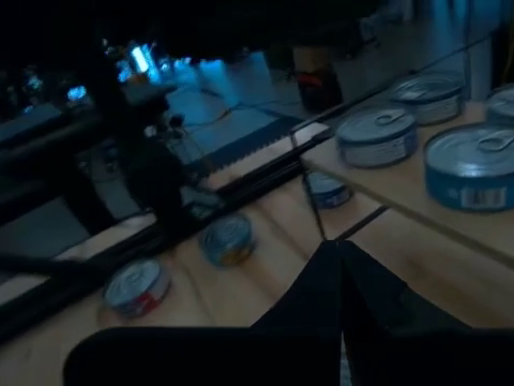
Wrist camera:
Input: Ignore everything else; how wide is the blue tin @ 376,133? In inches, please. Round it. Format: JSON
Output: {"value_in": 3}
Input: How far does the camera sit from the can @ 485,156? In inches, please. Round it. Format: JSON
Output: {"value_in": 10}
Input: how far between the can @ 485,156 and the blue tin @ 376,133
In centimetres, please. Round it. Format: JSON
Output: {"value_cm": 11}
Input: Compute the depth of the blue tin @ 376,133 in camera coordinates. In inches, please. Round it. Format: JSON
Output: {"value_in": 13}
